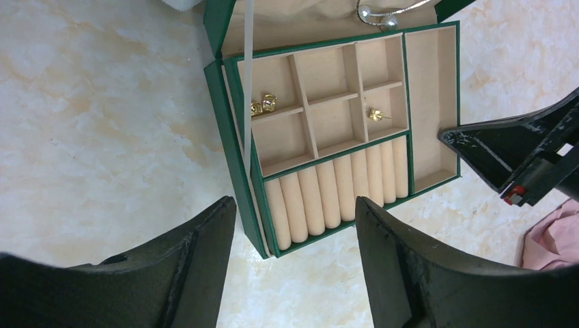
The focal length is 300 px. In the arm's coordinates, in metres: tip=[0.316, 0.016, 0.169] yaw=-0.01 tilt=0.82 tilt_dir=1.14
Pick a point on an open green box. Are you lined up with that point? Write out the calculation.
Open green box: at (234, 140)
Where the gripper would land if lowered straight down: (251, 176)
Offset right in the image ≈ -0.007 m
Offset up in the image ≈ 0.025 m
Image right, in the arm's axes = (cos(yaw), sin(yaw)) = (cos(-0.01), sin(-0.01)) = (1.000, -0.010)
Image up, in the arm's axes = (-sin(yaw), cos(yaw)) = (0.010, 1.000)
Move = offset right · image right + offset up · image up = -0.007 · (1.000, -0.010) + 0.025 · (0.010, 1.000) = (-0.007, 0.025) m
Goal = tip + move = (0.316, 0.016) + (-0.007, 0.025) = (0.309, 0.041) m
Length of the move = √((-0.007)² + 0.025²) = 0.026 m
Lined up (within 0.02 m)? 0.026 ≥ 0.02, so no
